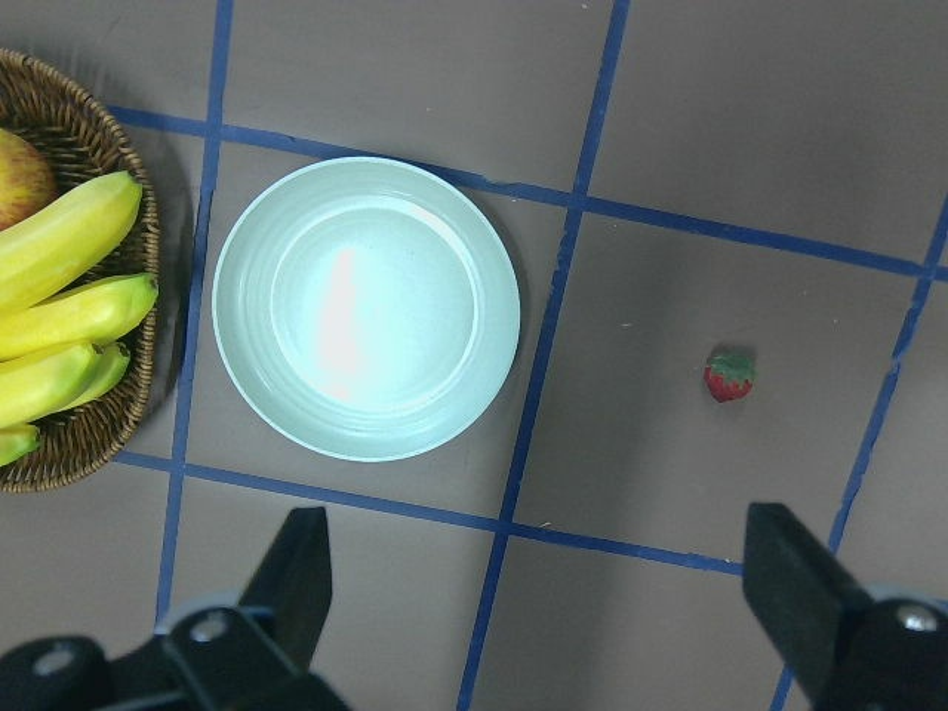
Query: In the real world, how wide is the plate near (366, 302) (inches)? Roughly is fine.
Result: 8
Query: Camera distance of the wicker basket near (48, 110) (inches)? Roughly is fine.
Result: 17
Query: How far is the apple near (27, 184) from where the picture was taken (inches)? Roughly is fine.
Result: 16
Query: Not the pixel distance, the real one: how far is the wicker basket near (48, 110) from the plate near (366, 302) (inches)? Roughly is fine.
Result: 9
